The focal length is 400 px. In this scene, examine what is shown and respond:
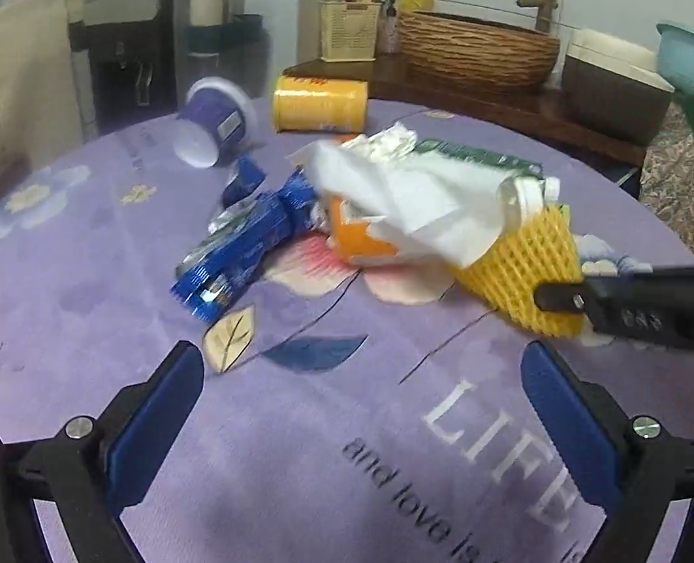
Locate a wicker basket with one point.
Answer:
(476, 49)

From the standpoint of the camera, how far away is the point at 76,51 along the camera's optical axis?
70.8cm

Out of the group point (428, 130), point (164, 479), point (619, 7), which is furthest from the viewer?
point (619, 7)

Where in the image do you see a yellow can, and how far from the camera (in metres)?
[319,104], 0.432 metres

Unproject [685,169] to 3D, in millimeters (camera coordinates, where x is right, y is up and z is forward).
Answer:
(640, 186, 533)

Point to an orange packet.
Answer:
[355, 238]

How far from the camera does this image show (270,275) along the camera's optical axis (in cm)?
27.6

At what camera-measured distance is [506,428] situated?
19.2 cm

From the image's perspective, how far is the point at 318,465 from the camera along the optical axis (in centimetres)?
17.7

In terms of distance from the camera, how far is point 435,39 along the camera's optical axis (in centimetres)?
66.5

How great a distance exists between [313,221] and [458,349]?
14.0cm

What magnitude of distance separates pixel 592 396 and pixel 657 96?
28.72 inches

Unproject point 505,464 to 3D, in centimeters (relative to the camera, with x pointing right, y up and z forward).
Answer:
(7.8, -9.4, 17.6)

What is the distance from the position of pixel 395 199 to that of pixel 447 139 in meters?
0.312

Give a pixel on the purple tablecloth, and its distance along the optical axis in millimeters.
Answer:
(296, 460), 179 millimeters

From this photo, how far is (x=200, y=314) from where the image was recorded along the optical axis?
23.5 cm

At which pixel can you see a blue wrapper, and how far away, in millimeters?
[244,258], 254 millimeters

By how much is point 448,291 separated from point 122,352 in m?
0.217

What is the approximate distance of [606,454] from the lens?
65 mm

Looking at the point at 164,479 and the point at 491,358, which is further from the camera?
the point at 491,358

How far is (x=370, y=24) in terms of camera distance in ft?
2.709

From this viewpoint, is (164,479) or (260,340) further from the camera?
(260,340)

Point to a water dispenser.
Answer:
(133, 68)
